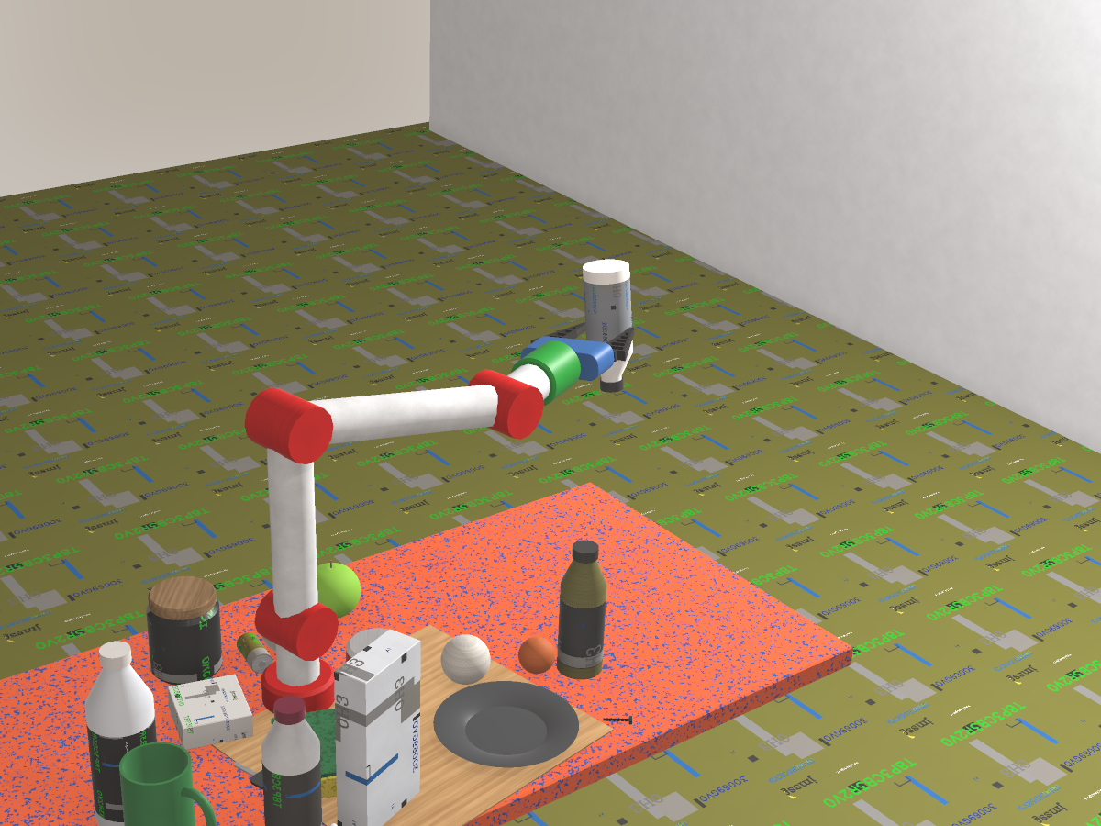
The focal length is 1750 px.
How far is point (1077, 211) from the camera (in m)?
4.55
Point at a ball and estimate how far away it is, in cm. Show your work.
Position in the image: (465, 659)
Edges: (466, 634), (466, 684)
Size in pixels = 684 - 634 = 50 px
Real size ≈ 5.6 cm
Distance = focal length × real size / size in pixels = 1750 × 5.6 / 50 = 196.0 cm
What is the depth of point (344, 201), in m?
6.28
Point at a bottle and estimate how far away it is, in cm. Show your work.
Position in the image: (116, 727)
Edges: (88, 736), (155, 730)
Size in pixels = √((155 - 88)² + (736 - 730)²) = 67 px
Real size ≈ 6.4 cm
Distance = focal length × real size / size in pixels = 1750 × 6.4 / 67 = 167.2 cm
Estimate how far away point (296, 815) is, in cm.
172.4
